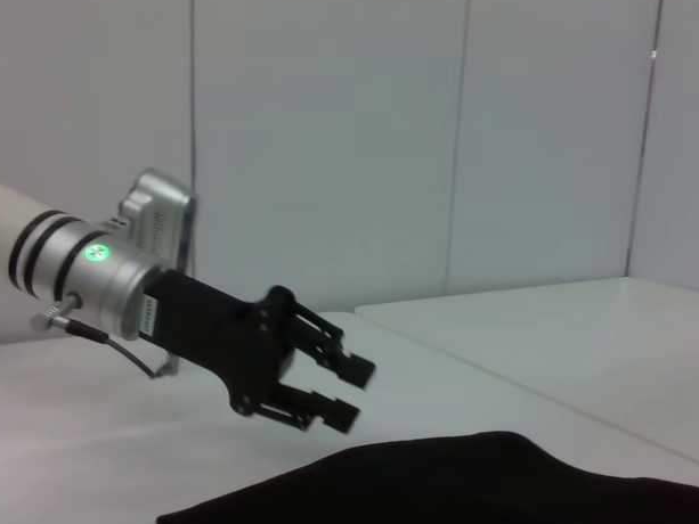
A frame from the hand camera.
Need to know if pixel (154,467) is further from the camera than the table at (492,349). no
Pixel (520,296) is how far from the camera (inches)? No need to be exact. around 42 in
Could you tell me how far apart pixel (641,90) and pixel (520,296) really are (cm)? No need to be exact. around 42 cm
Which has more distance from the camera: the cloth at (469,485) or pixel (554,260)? pixel (554,260)
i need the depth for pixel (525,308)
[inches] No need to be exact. around 39 in
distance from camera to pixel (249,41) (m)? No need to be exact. around 0.81 m
